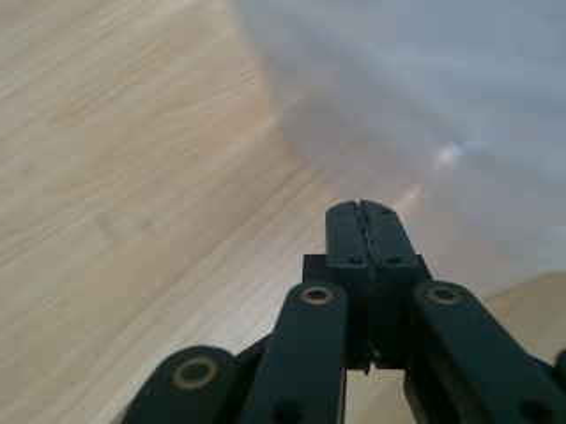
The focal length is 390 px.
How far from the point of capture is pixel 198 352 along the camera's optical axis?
6.3cm

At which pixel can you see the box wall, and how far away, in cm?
(494,115), 24.4 cm

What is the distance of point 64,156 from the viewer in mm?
274

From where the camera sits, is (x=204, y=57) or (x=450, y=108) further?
(x=204, y=57)

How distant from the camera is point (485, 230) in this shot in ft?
0.708

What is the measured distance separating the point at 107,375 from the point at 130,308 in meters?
0.036

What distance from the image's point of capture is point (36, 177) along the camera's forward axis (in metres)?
0.270

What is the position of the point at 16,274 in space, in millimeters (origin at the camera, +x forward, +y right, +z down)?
(245, -159, 38)

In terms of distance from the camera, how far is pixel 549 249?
205 millimetres

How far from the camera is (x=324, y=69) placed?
279 mm

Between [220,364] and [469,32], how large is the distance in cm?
30.6

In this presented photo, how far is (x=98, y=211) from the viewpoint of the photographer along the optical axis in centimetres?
25.4

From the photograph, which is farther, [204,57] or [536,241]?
[204,57]

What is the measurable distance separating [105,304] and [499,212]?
237 millimetres

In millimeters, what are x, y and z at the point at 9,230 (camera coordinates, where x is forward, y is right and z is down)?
(257, -171, 12)

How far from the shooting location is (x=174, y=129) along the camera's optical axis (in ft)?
0.890

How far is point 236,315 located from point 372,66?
19.6cm

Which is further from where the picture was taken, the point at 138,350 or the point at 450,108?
the point at 450,108
